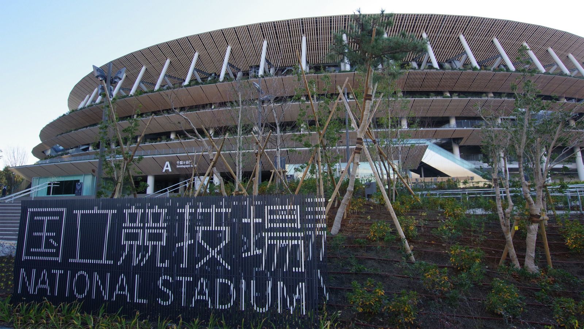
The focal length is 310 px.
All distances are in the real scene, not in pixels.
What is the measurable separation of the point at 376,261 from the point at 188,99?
30.3 meters

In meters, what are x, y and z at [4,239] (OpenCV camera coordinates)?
(-11.39, 2.96, 12.27)

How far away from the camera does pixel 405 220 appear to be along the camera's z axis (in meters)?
8.52

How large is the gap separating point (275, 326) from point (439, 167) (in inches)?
885

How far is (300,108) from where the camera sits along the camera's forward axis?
1177 cm

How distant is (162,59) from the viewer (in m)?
38.8

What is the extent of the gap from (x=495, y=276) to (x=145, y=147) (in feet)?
104

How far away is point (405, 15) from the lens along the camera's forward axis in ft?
105

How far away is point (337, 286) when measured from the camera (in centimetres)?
616

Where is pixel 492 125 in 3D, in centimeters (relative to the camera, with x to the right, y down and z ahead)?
(501, -97, 773)

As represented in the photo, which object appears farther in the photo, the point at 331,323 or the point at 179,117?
the point at 179,117

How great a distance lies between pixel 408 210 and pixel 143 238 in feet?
26.7

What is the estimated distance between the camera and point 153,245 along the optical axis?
228 inches

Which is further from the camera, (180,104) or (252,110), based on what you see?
(180,104)

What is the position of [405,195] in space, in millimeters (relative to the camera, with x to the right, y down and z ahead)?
(4457, 1223, 12141)

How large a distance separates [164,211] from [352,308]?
3.86 meters

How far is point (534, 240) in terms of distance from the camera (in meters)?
6.34

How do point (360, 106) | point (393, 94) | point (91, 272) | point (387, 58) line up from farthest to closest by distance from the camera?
point (393, 94)
point (360, 106)
point (387, 58)
point (91, 272)

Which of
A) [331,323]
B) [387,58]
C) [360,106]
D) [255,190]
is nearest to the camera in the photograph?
[331,323]

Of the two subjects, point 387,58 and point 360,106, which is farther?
point 360,106

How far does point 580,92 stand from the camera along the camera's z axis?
33406 millimetres

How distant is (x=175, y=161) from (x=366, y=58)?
24484 millimetres

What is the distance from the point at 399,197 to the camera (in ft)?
38.9
